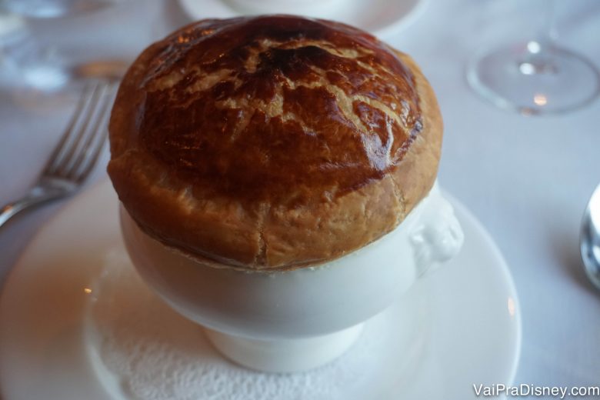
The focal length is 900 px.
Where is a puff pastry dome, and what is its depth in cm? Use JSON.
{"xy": [272, 140], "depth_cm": 29.4}
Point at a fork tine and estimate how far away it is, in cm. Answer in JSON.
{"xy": [95, 137], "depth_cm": 44.5}
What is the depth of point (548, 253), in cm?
39.1
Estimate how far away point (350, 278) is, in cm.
30.4
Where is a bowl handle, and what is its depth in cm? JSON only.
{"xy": [435, 234], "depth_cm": 31.8}
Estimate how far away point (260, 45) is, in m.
0.321
